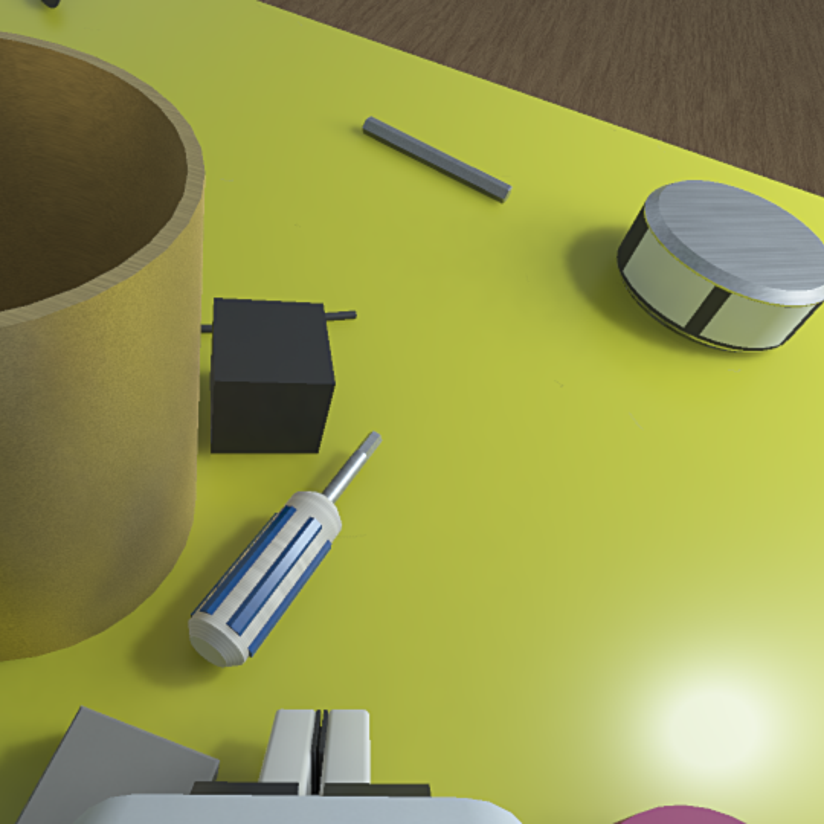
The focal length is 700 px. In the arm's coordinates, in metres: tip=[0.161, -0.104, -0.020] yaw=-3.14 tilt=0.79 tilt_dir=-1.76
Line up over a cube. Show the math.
Cube: pixel (269, 377)
Going straight down, the gripper lands at: (316, 751)
Gap right in the picture ≈ -0.023 m
Gap up in the picture ≈ 0.088 m
Picture right, in the arm's axes = (cos(yaw), sin(yaw)) = (cos(-3.14), sin(-3.14)) = (-1.000, -0.002)
Picture up, in the arm's axes = (-sin(yaw), cos(yaw)) = (0.002, -1.000)
Move = gap right × picture right + gap up × picture up = -0.023 × (-1.000, -0.002) + 0.088 × (0.002, -1.000) = (0.023, -0.088) m
Goal = tip + move = (0.161, -0.104) + (0.023, -0.088) = (0.184, -0.192) m
Length of the move = √(0.023² + (-0.088)²) = 0.091 m
Lined up before moving (within 0.02 m)? 0.091 ≥ 0.02, so no
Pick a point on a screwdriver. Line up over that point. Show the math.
Screwdriver: pixel (272, 569)
Going straight down, the gripper lands at: (316, 751)
Gap right in the picture ≈ -0.016 m
Gap up in the picture ≈ 0.037 m
Picture right, in the arm's axes = (cos(yaw), sin(yaw)) = (cos(-3.14), sin(-3.14)) = (-1.000, -0.002)
Picture up, in the arm's axes = (-sin(yaw), cos(yaw)) = (0.002, -1.000)
Move = gap right × picture right + gap up × picture up = -0.016 × (-1.000, -0.002) + 0.037 × (0.002, -1.000) = (0.016, -0.037) m
Goal = tip + move = (0.161, -0.104) + (0.016, -0.037) = (0.177, -0.141) m
Length of the move = √(0.016² + (-0.037)²) = 0.040 m
Lined up before moving (within 0.02 m)? 0.040 ≥ 0.02, so no
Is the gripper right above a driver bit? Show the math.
Driver bit: pixel (437, 159)
Going straight down, the gripper lands at: (316, 751)
Gap right in the picture ≈ 0.046 m
Gap up in the picture ≈ 0.276 m
Picture right, in the arm's axes = (cos(yaw), sin(yaw)) = (cos(-3.14), sin(-3.14)) = (-1.000, -0.002)
Picture up, in the arm's axes = (-sin(yaw), cos(yaw)) = (0.002, -1.000)
Move = gap right × picture right + gap up × picture up = 0.046 × (-1.000, -0.002) + 0.276 × (0.002, -1.000) = (-0.045, -0.276) m
Goal = tip + move = (0.161, -0.104) + (-0.045, -0.276) = (0.116, -0.380) m
Length of the move = √((-0.045)² + (-0.276)²) = 0.280 m
Lined up (within 0.02 m)? 0.280 ≥ 0.02, so no
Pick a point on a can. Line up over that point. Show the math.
Can: pixel (724, 266)
Going straight down, the gripper lands at: (316, 751)
Gap right in the picture ≈ 0.150 m
Gap up in the picture ≈ 0.181 m
Picture right, in the arm's axes = (cos(yaw), sin(yaw)) = (cos(-3.14), sin(-3.14)) = (-1.000, -0.002)
Picture up, in the arm's axes = (-sin(yaw), cos(yaw)) = (0.002, -1.000)
Move = gap right × picture right + gap up × picture up = 0.150 × (-1.000, -0.002) + 0.181 × (0.002, -1.000) = (-0.150, -0.181) m
Goal = tip + move = (0.161, -0.104) + (-0.150, -0.181) = (0.011, -0.285) m
Length of the move = √((-0.150)² + (-0.181)²) = 0.235 m
Lined up before moving (within 0.02 m)? 0.235 ≥ 0.02, so no
